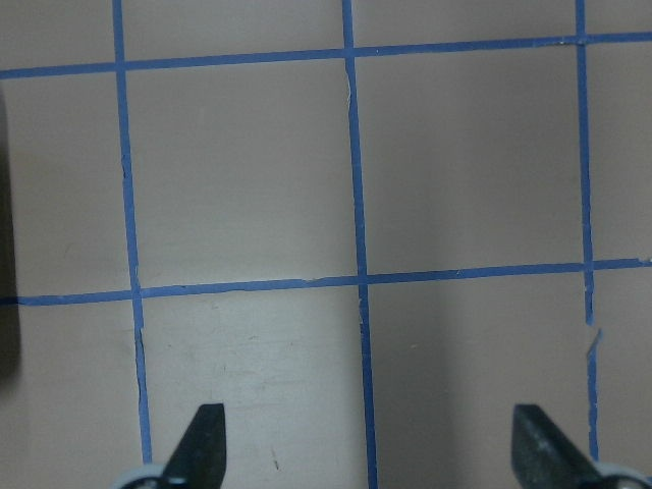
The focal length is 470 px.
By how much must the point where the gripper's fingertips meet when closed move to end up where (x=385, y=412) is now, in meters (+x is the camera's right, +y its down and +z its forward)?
(0.048, 0.124, 0.350)

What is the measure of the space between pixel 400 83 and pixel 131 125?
0.29m

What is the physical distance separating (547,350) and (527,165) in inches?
7.88

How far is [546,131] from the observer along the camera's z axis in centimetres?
49.9

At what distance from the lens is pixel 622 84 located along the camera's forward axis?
1.629 ft

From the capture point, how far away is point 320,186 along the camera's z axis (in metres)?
0.50

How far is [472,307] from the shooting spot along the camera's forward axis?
0.51 meters

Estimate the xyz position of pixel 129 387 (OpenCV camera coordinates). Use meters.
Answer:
(-0.217, 0.156, 0.510)

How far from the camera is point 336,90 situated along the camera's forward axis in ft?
1.63

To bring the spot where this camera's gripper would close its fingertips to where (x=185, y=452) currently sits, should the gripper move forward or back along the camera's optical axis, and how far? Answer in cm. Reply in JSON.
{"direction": "back", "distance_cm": 4.4}

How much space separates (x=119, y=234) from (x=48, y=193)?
8.8 cm

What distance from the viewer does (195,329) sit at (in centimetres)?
50.7

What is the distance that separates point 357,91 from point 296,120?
7.1 centimetres

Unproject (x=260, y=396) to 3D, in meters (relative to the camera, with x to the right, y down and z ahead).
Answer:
(-0.076, 0.166, 0.510)

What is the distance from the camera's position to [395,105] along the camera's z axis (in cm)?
49.9

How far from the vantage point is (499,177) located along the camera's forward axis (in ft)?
1.64

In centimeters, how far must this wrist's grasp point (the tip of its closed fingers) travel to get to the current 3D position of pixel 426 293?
35.7

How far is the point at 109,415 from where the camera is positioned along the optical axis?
0.51 m

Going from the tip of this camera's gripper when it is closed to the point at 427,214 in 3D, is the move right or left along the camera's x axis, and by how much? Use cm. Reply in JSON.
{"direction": "right", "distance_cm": 9.1}

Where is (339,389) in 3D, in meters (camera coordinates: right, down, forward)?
(0.010, 0.158, 0.510)

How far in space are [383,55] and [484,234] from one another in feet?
0.71

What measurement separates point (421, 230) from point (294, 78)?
0.21 metres
